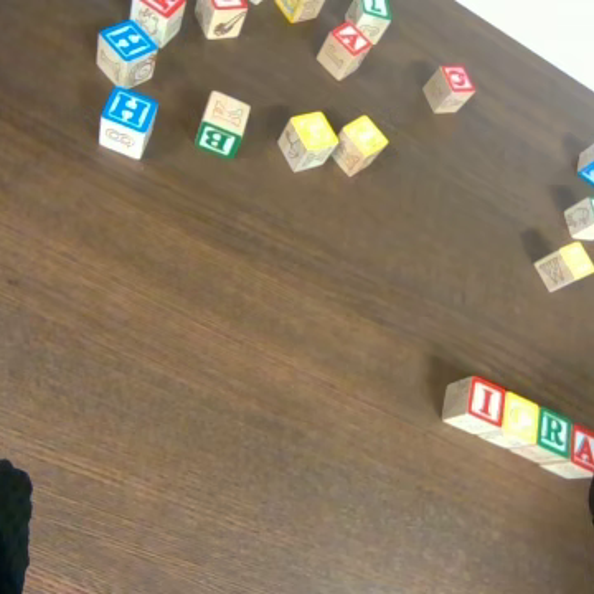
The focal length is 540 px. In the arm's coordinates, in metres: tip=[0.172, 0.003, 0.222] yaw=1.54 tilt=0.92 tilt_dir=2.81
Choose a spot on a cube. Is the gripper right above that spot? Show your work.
Cube: at (566, 264)
Going straight down, the gripper lands at: (138, 511)
Offset right in the picture ≈ 0.331 m
Offset up in the picture ≈ 0.203 m
Picture right, in the arm's axes = (cos(yaw), sin(yaw)) = (cos(1.54), sin(1.54)) = (0.031, 1.000)
Picture up, in the arm's axes = (-sin(yaw), cos(yaw)) = (-1.000, 0.031)
Move = offset right * picture right + offset up * picture up = 0.331 * (0.031, 1.000) + 0.203 * (-1.000, 0.031) = (-0.193, 0.337) m
Goal = tip + move = (0.172, 0.003) + (-0.193, 0.337) = (-0.021, 0.340) m
Distance to move = sqrt((-0.193)^2 + 0.337^2) = 0.388 m
Lined up (within 0.02 m)? 0.388 >= 0.02, so no
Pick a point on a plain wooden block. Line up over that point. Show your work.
Plain wooden block: at (306, 141)
Going straight down, the gripper lands at: (138, 511)
Offset right in the picture ≈ 0.085 m
Offset up in the picture ≈ 0.256 m
Picture right, in the arm's axes = (cos(yaw), sin(yaw)) = (cos(1.54), sin(1.54)) = (0.031, 1.000)
Picture up, in the arm's axes = (-sin(yaw), cos(yaw)) = (-1.000, 0.031)
Move = offset right * picture right + offset up * picture up = 0.085 * (0.031, 1.000) + 0.256 * (-1.000, 0.031) = (-0.253, 0.093) m
Goal = tip + move = (0.172, 0.003) + (-0.253, 0.093) = (-0.081, 0.096) m
Distance to move = sqrt((-0.253)^2 + 0.093^2) = 0.270 m
Lined up before the move (within 0.02 m)? 0.270 >= 0.02, so no
